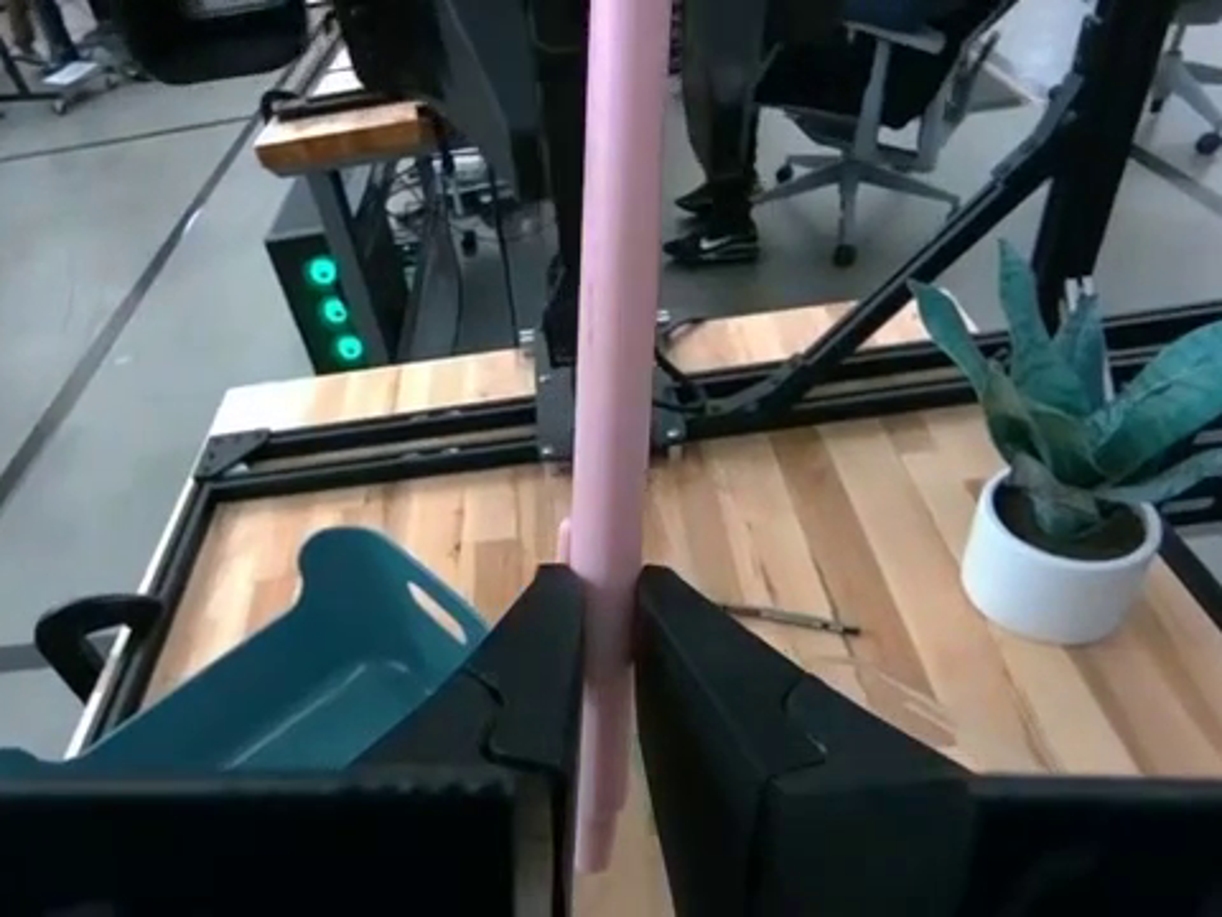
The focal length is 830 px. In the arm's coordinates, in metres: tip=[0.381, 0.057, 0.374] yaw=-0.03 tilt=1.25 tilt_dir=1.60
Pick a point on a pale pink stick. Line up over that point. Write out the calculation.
Pale pink stick: at (622, 67)
Where the gripper would land: (621, 609)
Error right in the image ~ 0.009 m
Error up in the image ~ 0.022 m
Image right, in the arm's axes = (cos(yaw), sin(yaw)) = (cos(-0.03), sin(-0.03)) = (1.000, -0.030)
Image up, in the arm's axes = (-sin(yaw), cos(yaw)) = (0.030, 1.000)
Move = error right * image right + error up * image up = 0.009 * (1.000, -0.030) + 0.022 * (0.030, 1.000) = (0.010, 0.022) m
New position = tip + move = (0.381, 0.057) + (0.010, 0.022) = (0.391, 0.079) m
Distance to move = sqrt(0.010**2 + 0.022**2) = 0.024 m
Lined up already (within 0.02 m)? 0.024 >= 0.02, so no
